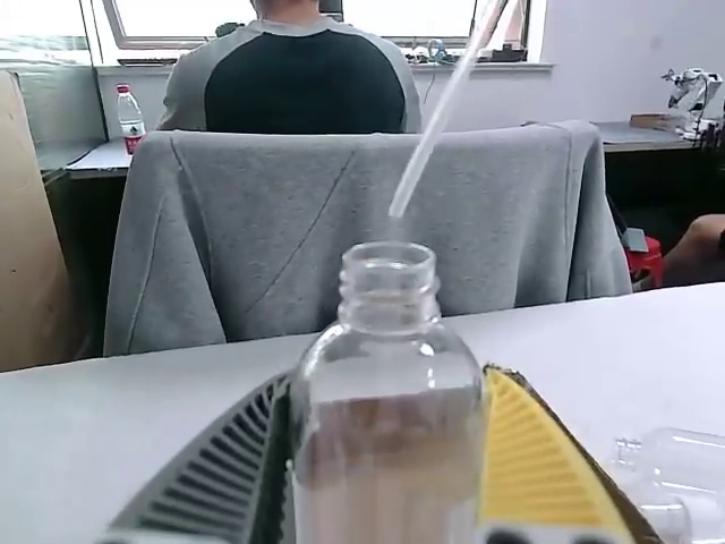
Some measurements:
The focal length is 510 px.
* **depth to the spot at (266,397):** 11 centimetres
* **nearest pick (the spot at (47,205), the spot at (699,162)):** the spot at (47,205)
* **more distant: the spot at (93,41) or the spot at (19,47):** the spot at (93,41)
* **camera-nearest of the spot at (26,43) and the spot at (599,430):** the spot at (599,430)
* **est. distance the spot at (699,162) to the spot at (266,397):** 242 centimetres
